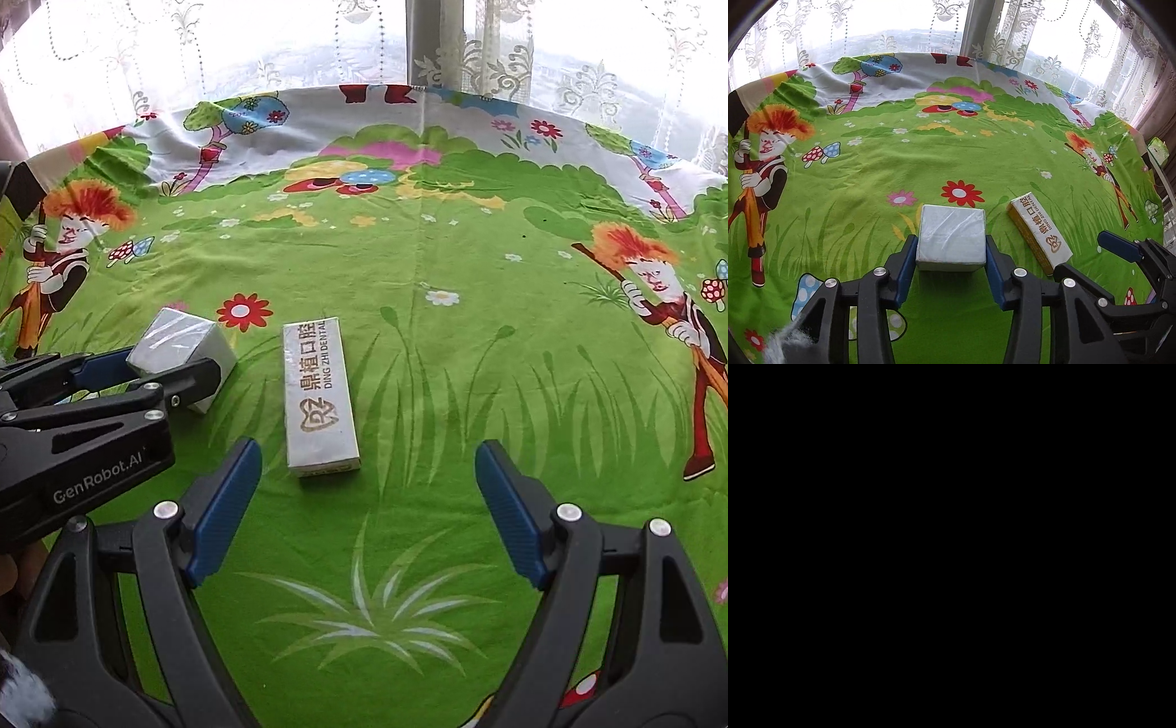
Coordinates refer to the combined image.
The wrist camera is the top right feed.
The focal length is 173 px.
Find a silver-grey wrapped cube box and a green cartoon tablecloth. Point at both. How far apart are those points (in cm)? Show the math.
Silver-grey wrapped cube box: at (951, 238), depth ≈ 10.1 cm
Green cartoon tablecloth: at (924, 157), depth ≈ 18.9 cm
Gap across the image ≈ 7.4 cm
Depth gap = 18.9 - 10.1 = 8.8 cm
Total distance = sqrt(gap across the image^2 + depth gap^2) = sqrt(7.4^2 + 8.8^2) = 11.5 cm
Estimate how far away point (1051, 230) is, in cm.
13.6
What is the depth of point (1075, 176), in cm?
21.8
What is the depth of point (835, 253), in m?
0.113
